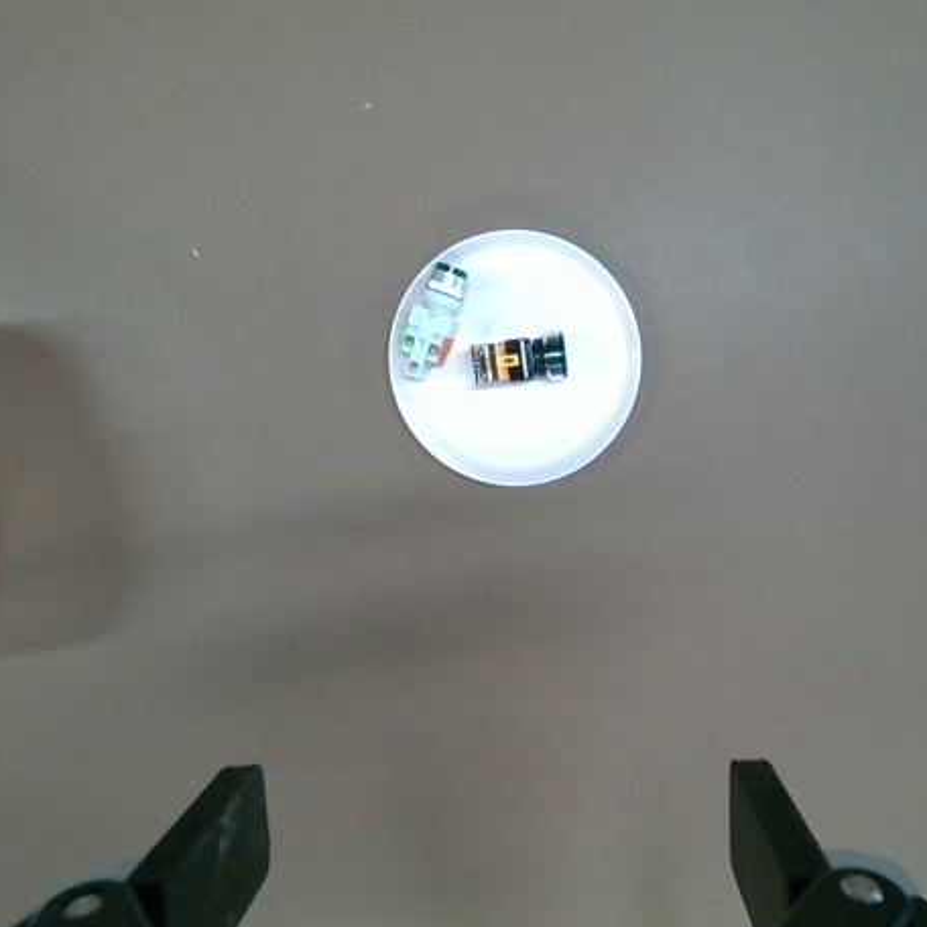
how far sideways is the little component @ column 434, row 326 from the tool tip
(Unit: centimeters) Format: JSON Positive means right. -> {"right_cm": -6.7}
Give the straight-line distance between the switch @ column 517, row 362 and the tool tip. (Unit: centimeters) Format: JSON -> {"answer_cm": 42.3}
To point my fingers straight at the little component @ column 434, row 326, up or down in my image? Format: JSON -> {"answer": "up"}
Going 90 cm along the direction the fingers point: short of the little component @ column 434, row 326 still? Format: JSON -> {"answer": false}
